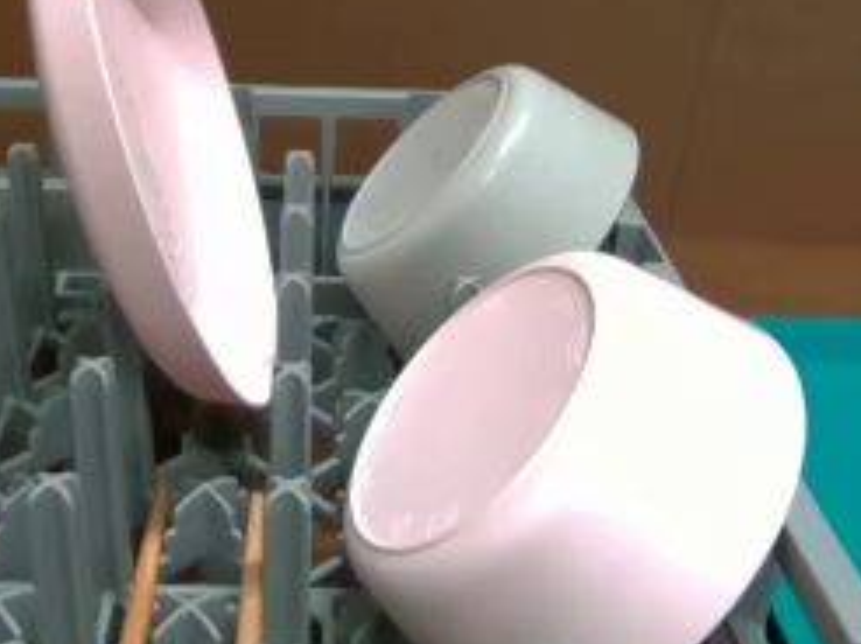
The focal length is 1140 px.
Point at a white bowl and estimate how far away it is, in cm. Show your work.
Location: (498, 187)
Edges: (341, 272), (609, 120)
Apparent size = sqrt((609 - 341)**2 + (272 - 120)**2) = 308 px
Actual size ~ 10.5 cm
Distance from the camera = focal length * actual size / apparent size = 1140 * 10.5 / 308 = 38.9 cm
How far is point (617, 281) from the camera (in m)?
0.260
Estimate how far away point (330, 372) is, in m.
0.437
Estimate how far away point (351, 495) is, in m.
0.287
